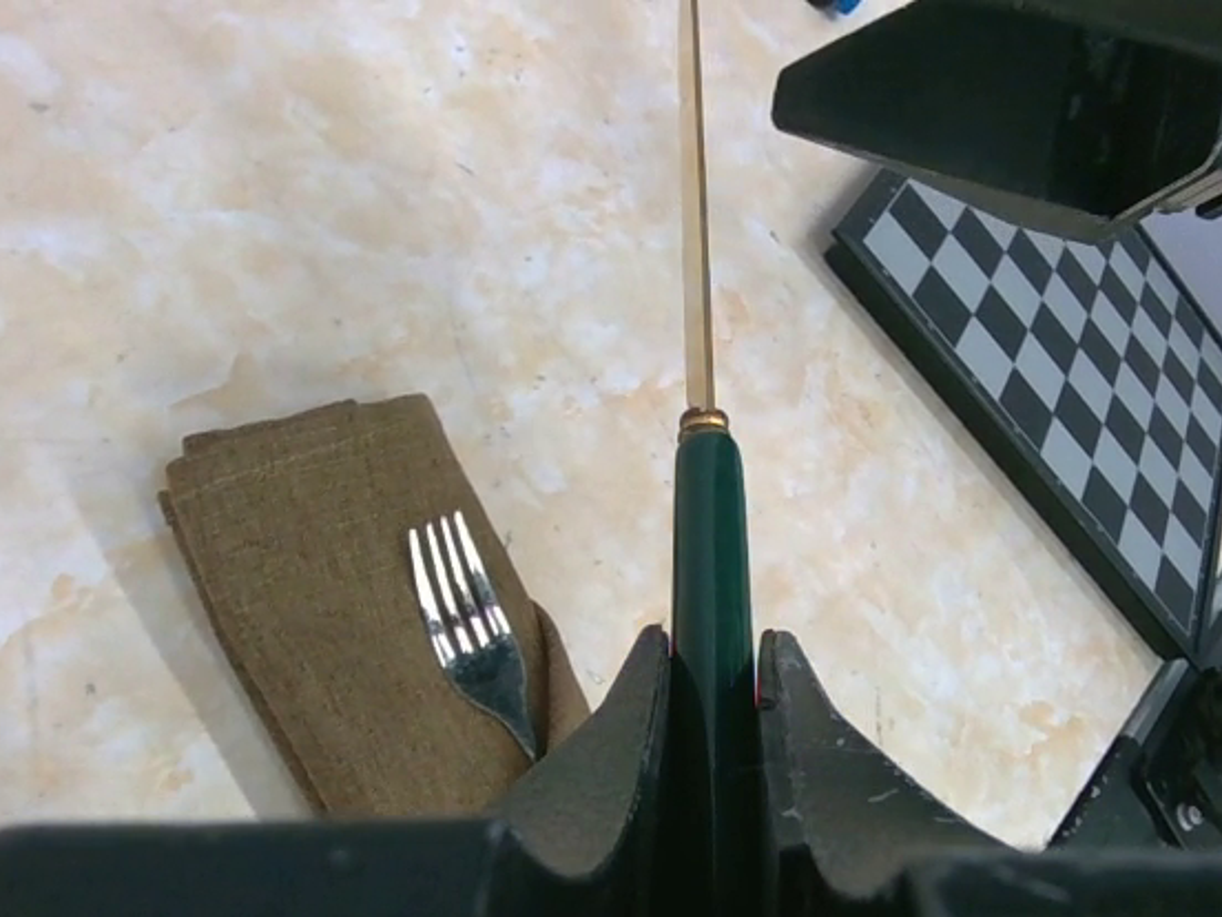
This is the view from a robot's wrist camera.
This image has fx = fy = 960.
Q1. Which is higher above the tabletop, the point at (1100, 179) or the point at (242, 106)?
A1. The point at (1100, 179)

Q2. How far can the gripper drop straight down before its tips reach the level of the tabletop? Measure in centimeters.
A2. Around 15.5 cm

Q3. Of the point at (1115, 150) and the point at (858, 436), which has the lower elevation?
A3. The point at (858, 436)

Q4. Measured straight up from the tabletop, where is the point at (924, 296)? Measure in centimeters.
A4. Around 2.0 cm

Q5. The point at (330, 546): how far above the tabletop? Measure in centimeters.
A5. Around 2.6 cm

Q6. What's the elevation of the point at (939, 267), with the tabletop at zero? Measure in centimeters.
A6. Around 2.1 cm

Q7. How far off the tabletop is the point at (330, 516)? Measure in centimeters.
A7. Around 2.8 cm

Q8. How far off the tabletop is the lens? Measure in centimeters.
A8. Around 26.9 cm

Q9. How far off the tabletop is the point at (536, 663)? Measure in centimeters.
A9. Around 1.8 cm

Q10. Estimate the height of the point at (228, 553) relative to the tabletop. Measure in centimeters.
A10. Around 3.0 cm

